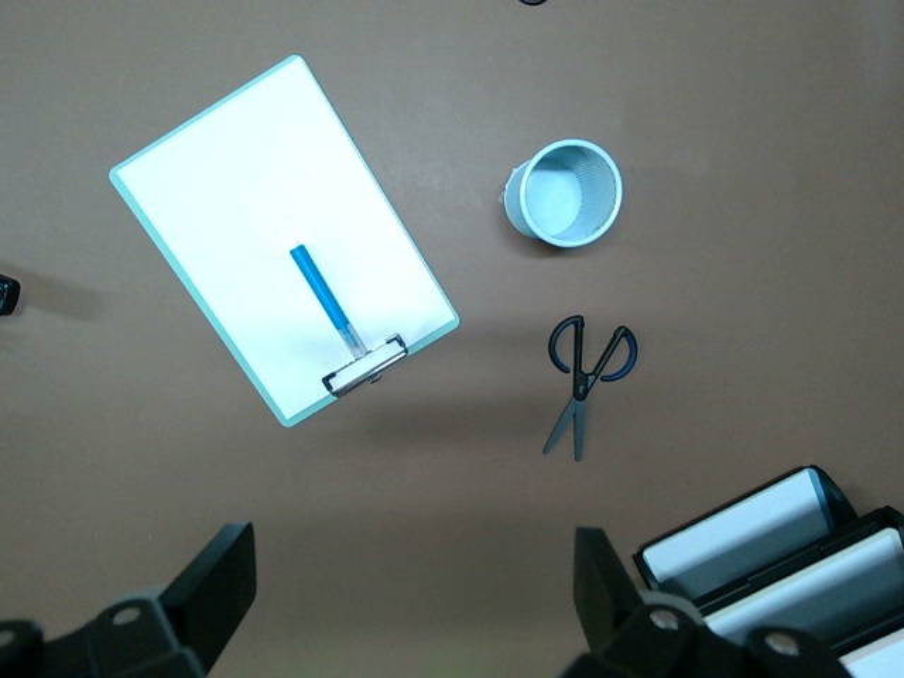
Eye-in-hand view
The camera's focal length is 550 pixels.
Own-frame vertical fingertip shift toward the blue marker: up
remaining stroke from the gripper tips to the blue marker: 403 millimetres
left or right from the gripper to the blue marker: left
